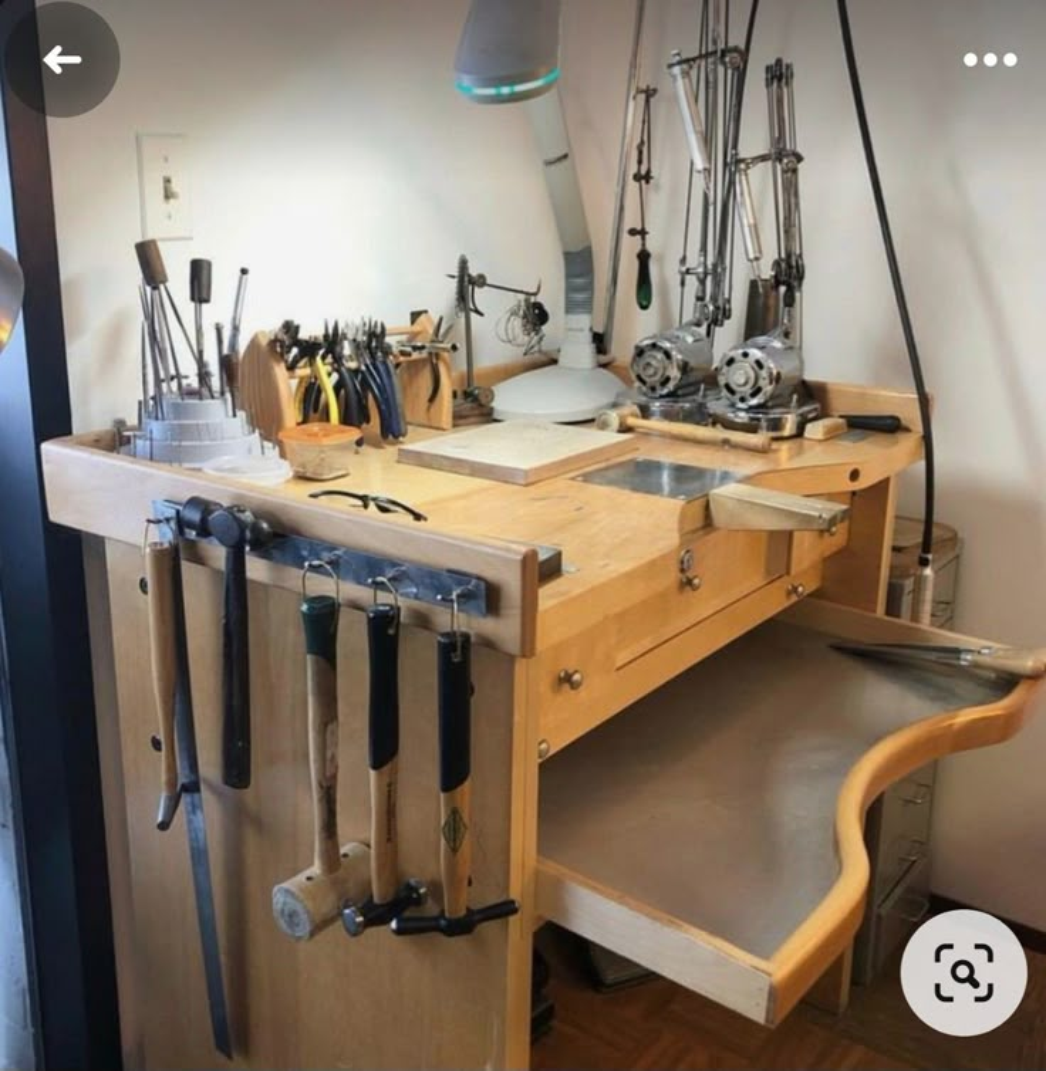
(1) In the real world, how long is the light switch plate?
Solution: around 0.4 feet
(2) Is it the hammer seen at (330, 857) or the wooden block seen at (516, 452) that's larger?
Solution: The bigger one is the hammer.
(3) How much distance separates the camera from the hammer seen at (330, 857)?
Solution: The hammer seen at (330, 857) sits about 5.5 feet away.
(4) I'd like to know the distance between the light switch plate seen at (165, 185) and the safety glasses seen at (374, 502).
Solution: Roughly 1.5 feet.
(5) distance the hammer seen at (330, 857) and the wooden block seen at (516, 452)
Solution: 1.9 feet
